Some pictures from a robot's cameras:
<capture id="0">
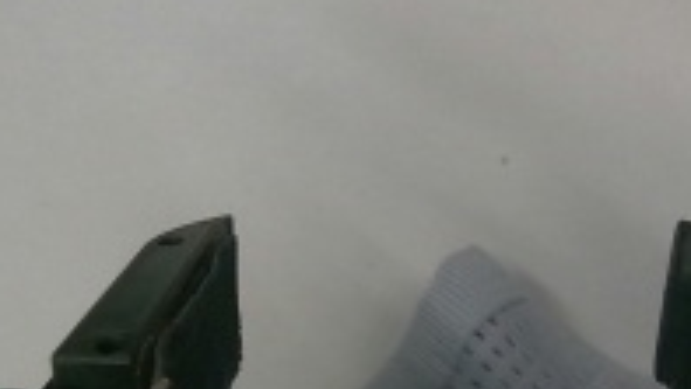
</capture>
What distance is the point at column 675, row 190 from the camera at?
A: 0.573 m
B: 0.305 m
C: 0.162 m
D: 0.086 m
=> C
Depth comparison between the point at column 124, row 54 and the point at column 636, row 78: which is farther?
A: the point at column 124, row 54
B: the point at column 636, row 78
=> A
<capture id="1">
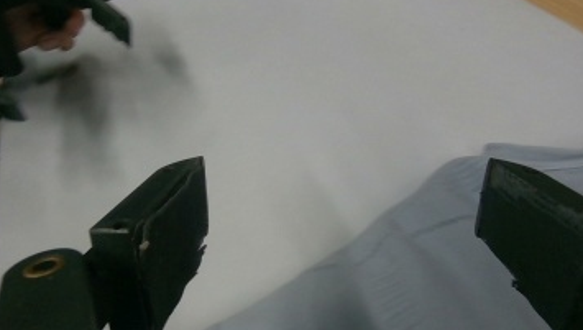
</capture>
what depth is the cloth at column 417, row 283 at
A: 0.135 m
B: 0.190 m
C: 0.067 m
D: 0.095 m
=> B
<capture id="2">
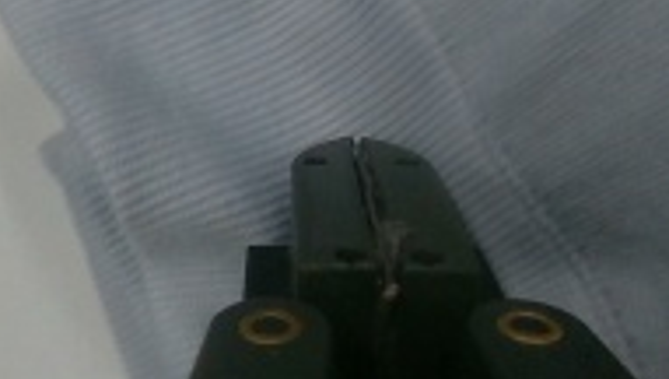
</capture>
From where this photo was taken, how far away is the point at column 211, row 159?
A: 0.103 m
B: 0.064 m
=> A
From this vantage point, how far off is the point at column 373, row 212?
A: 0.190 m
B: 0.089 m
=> B
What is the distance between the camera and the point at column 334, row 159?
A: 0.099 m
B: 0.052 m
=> A
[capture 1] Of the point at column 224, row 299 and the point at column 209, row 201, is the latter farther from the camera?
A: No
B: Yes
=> B
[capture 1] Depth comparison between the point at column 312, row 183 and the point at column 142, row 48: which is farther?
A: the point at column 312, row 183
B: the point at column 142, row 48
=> B
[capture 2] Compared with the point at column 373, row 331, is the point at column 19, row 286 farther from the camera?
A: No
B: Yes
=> B
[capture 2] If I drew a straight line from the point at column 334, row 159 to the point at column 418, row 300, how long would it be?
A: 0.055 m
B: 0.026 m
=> B
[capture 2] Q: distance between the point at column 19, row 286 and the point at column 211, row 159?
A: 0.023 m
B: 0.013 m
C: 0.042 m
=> C
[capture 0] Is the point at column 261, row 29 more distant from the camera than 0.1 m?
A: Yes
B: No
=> A
